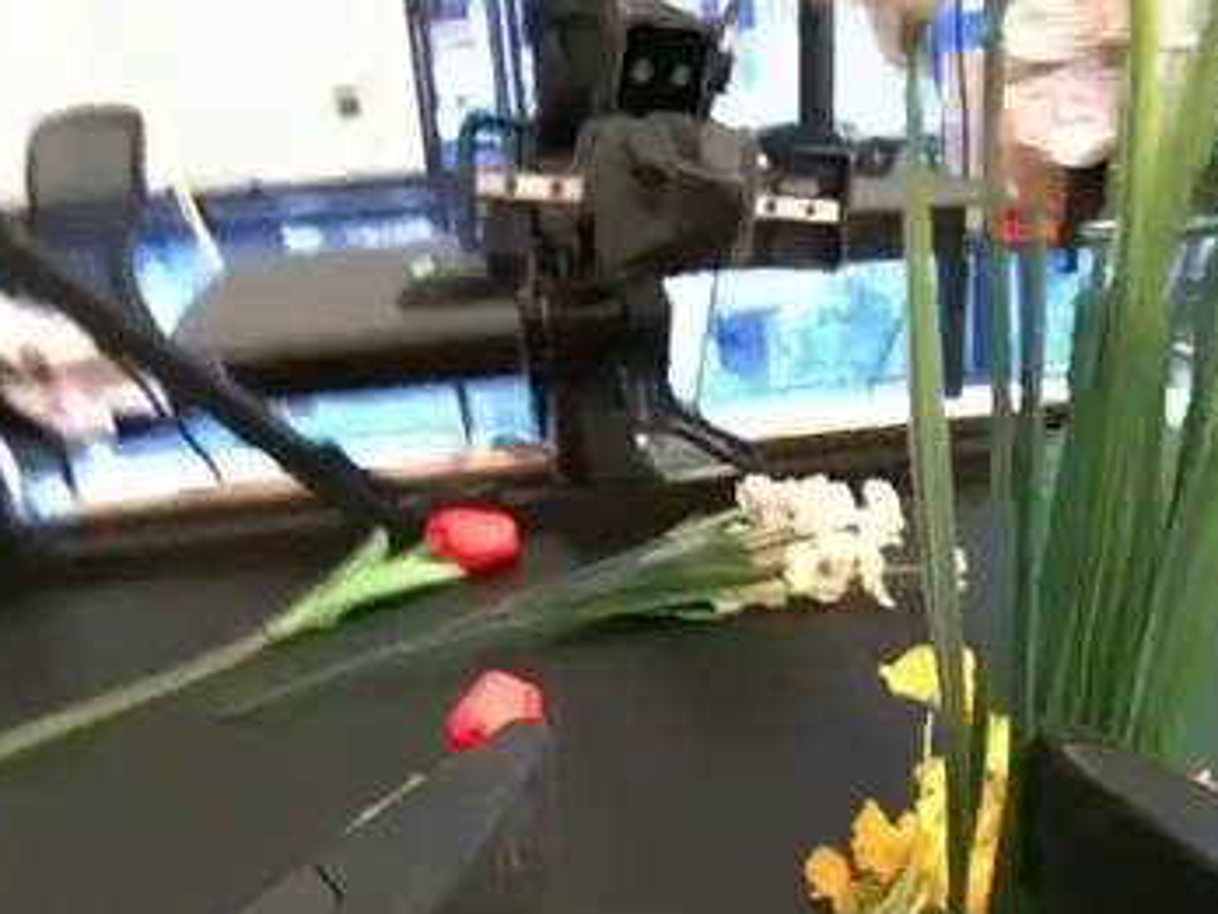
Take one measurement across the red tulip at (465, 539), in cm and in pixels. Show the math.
Real size ≈ 5.1 cm
Endpoints: (428, 539), (519, 539)
Size in the image = 519 - 428 = 91 px
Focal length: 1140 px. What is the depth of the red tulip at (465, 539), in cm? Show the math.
Depth = focal length × real size / size in the image = 1140 × 5.1 / 91 = 63.9 cm
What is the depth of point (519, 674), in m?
0.530
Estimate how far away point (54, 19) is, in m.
2.725
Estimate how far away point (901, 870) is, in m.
0.339
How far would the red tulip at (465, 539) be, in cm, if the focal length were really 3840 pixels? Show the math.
Depth = focal length × real size / size in the image = 3840 × 5.1 / 91 = 215.2 cm
